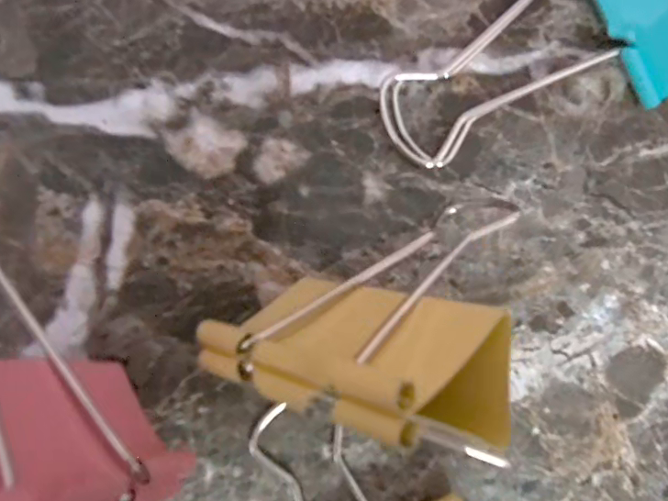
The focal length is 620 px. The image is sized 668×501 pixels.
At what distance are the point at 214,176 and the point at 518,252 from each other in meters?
0.07

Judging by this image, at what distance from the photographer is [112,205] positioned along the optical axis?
0.12 meters

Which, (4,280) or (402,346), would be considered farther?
(4,280)

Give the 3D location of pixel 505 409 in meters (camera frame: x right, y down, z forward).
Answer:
(0.026, 0.022, 0.090)

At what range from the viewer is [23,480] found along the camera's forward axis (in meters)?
0.09

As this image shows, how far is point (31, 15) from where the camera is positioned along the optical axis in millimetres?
120

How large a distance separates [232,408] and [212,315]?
0.060 ft

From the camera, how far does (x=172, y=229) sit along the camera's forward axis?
0.411ft

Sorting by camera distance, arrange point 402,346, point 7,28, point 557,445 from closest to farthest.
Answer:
point 402,346 → point 7,28 → point 557,445

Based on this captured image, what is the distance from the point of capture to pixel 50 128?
0.12m

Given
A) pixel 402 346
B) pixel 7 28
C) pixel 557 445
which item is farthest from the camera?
pixel 557 445

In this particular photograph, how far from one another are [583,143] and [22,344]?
12.1 cm

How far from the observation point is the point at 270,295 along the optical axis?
0.13 m

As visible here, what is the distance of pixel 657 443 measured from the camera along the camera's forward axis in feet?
0.47

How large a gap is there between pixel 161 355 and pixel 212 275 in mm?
17

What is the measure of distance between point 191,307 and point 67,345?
2.2 centimetres

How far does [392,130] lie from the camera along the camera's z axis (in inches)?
5.00

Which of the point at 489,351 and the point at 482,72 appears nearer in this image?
the point at 489,351

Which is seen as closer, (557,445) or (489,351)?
(489,351)

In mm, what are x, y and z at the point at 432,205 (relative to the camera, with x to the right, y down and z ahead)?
(22, -9, 132)

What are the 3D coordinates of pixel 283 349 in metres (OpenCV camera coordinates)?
(-0.007, 0.014, 0.098)

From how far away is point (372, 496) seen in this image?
13.4cm
